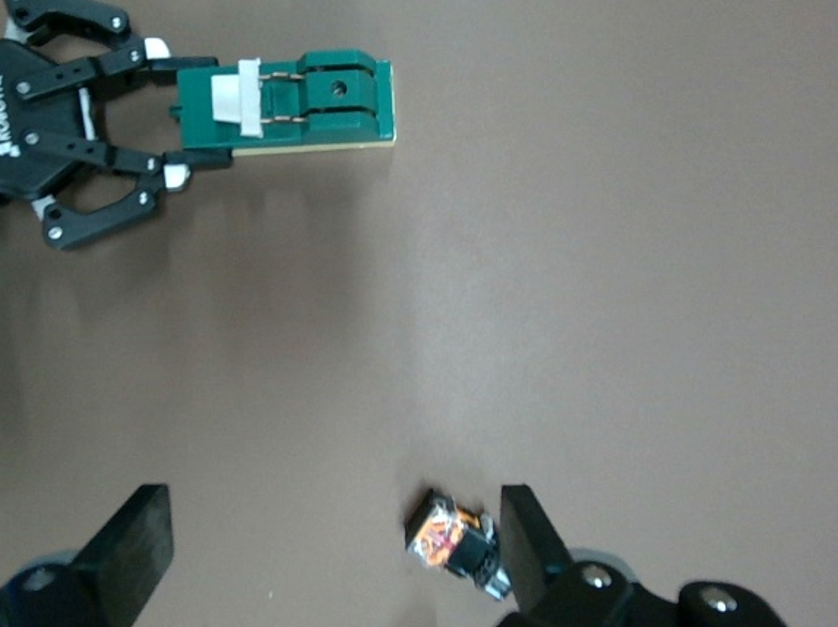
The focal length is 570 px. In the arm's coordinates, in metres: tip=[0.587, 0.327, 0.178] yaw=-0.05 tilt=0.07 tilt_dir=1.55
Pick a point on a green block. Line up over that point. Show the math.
Green block: pixel (329, 100)
Spot straight below the gripper: (354, 381)
Offset right in the picture ≈ -0.010 m
Offset up in the picture ≈ 0.158 m
Picture right, in the arm's axes = (cos(yaw), sin(yaw)) = (cos(-0.05), sin(-0.05)) = (0.999, -0.050)
Picture up, in the arm's axes = (-sin(yaw), cos(yaw)) = (0.050, 0.999)
Move = offset right · picture right + offset up · picture up = -0.010 · (0.999, -0.050) + 0.158 · (0.050, 0.999) = (-0.002, 0.158) m
Target = tip + move = (0.587, 0.327) + (-0.002, 0.158) = (0.585, 0.485) m
Length of the move = √((-0.002)² + 0.158²) = 0.158 m
Lined up before moving (within 0.02 m)? 0.158 ≥ 0.02, so no
